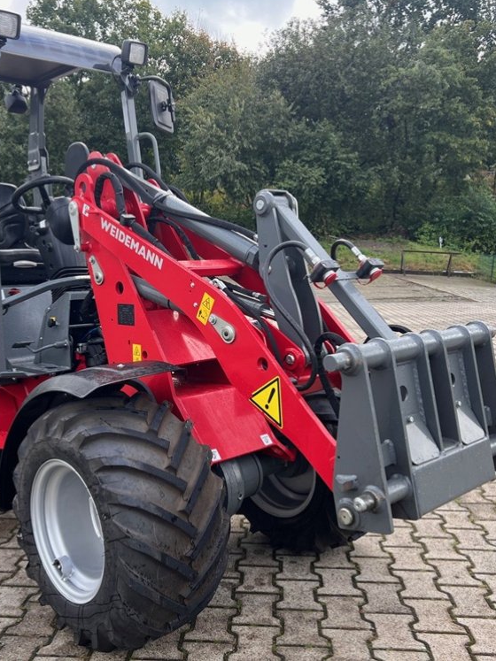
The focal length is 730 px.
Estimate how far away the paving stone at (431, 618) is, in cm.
311.3
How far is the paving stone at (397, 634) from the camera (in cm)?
297.9
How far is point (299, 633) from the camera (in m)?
3.01
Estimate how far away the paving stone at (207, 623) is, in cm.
302.5
